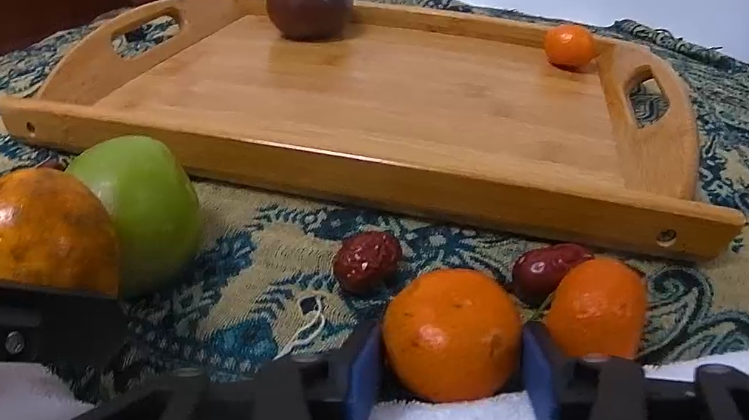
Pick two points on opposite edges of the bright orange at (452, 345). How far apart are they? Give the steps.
Actual size ≈ 3.5 cm
Opposite edges: (448, 270), (456, 401)
Size in pixels = sqrt((456 - 448)^2 + (401 - 270)^2) = 131 px
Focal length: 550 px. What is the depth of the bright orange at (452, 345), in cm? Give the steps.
Depth = focal length * actual size / size in pixels = 550 * 3.5 / 131 = 14.7 cm
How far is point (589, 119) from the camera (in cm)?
31.3
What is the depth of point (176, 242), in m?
0.172
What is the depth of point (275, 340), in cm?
17.4
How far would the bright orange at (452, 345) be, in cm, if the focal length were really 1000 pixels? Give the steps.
Depth = focal length * actual size / size in pixels = 1000 * 3.5 / 131 = 26.7 cm
